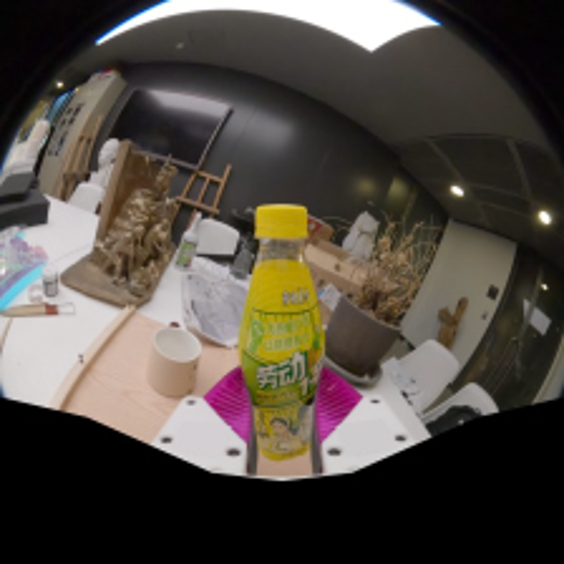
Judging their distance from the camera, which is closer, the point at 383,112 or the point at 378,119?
the point at 383,112

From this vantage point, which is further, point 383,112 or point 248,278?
point 383,112

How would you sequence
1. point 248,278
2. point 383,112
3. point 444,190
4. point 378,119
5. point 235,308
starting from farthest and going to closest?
1. point 444,190
2. point 378,119
3. point 383,112
4. point 248,278
5. point 235,308

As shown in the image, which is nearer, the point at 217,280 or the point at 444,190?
the point at 217,280

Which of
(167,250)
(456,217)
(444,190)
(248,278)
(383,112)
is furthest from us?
(456,217)

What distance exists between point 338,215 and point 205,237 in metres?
1.691

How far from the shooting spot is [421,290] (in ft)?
12.031

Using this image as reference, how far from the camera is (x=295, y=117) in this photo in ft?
6.939

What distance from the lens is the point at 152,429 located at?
0.224 meters

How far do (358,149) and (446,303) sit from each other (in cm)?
293.7

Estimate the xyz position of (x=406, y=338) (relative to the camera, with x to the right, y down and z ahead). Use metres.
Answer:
(2.408, 1.112, 3.679)

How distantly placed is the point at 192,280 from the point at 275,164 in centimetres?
206.6

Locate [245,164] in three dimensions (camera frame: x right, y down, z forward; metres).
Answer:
(-0.416, -1.313, 2.219)

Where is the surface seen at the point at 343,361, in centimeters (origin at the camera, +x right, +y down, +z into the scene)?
(18.0, 23.5, 60.2)

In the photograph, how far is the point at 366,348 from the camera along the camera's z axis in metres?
0.569

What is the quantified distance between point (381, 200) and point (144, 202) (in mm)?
2929

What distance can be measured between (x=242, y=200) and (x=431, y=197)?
127.94 inches

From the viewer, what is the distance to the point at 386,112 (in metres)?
1.683

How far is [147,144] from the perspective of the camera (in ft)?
5.861

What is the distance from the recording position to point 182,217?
2.274 m

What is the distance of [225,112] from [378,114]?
178.4 centimetres

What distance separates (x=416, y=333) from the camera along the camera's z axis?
3503 millimetres

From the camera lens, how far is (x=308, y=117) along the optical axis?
2139 millimetres
